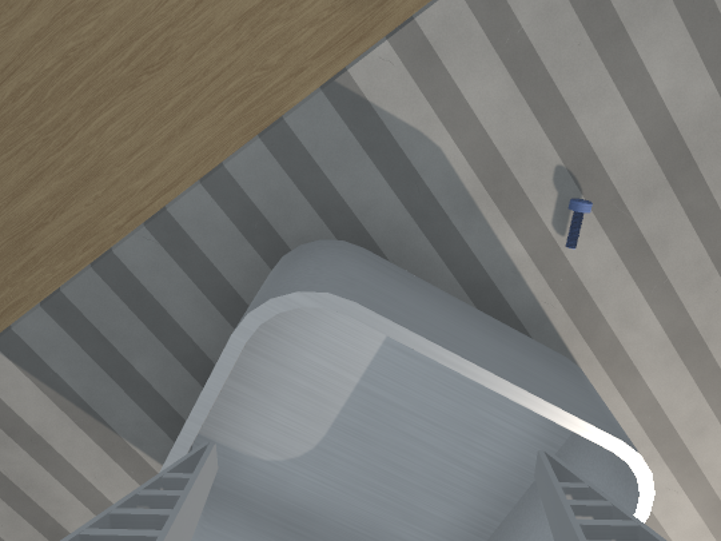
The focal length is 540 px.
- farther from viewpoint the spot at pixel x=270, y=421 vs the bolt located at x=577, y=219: the spot at pixel x=270, y=421
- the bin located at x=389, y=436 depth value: 33 centimetres
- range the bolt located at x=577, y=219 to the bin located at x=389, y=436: 17 centimetres
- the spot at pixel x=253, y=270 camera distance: 30 centimetres
